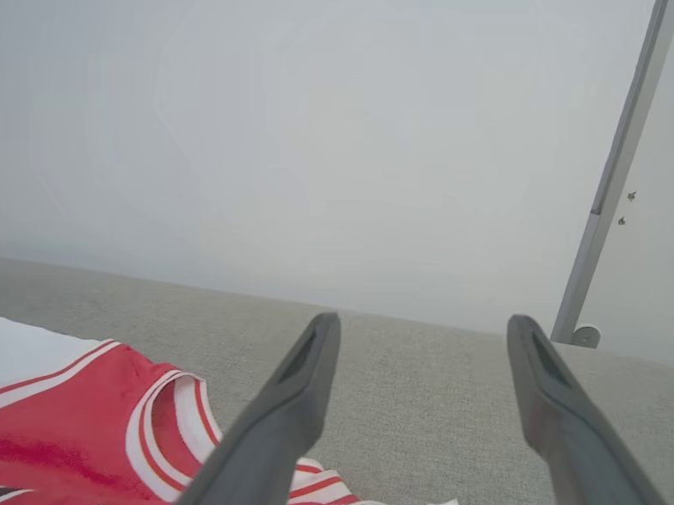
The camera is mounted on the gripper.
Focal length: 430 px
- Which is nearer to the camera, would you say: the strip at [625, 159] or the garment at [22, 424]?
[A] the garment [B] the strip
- A
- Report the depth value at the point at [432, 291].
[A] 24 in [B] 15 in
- A
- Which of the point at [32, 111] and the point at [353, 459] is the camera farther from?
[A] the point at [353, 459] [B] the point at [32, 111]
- B
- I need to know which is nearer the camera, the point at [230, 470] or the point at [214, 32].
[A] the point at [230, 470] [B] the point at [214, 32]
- A
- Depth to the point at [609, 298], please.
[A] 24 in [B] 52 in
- A
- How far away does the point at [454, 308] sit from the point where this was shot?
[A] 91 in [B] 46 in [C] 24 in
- C
